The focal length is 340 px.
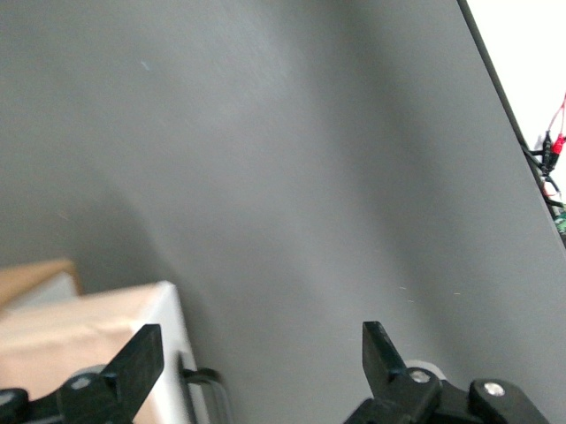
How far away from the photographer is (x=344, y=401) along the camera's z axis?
48.7 centimetres

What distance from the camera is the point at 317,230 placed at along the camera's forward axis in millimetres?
438

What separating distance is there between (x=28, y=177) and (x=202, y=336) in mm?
290

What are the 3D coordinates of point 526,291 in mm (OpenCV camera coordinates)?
(333, 104, 469)

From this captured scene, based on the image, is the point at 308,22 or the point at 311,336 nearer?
the point at 308,22

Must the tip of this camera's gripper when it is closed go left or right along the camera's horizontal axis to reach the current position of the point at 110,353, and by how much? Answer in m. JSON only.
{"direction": "left", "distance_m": 0.153}

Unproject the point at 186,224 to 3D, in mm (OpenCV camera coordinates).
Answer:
(-124, 11, 428)

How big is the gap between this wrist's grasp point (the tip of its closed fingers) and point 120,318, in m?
0.156

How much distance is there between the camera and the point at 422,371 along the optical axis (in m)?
0.108

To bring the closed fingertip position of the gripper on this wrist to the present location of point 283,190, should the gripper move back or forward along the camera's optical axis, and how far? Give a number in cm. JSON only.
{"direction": "forward", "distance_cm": 26.2}

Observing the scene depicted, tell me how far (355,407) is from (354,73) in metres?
0.453

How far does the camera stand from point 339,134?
1.369 ft

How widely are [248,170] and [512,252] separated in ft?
1.205

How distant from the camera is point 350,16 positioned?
392 millimetres

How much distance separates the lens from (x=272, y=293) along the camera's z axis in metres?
0.451

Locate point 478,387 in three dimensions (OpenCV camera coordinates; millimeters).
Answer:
(56, 50, 99)

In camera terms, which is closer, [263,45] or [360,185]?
[263,45]

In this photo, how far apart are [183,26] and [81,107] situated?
150 mm

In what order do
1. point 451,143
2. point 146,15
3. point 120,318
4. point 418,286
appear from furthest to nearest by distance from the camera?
point 418,286 > point 451,143 > point 146,15 > point 120,318

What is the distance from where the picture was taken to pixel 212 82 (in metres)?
0.398

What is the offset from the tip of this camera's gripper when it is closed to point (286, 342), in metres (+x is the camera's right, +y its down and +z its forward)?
(0.011, 0.110, 0.301)

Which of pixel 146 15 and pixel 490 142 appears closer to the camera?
pixel 146 15

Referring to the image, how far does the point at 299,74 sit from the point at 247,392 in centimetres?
42.6

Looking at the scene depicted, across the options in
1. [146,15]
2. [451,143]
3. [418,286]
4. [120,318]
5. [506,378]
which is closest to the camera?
[120,318]

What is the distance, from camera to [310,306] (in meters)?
0.458

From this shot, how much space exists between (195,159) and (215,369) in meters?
0.285

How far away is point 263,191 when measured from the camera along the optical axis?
1.396 ft
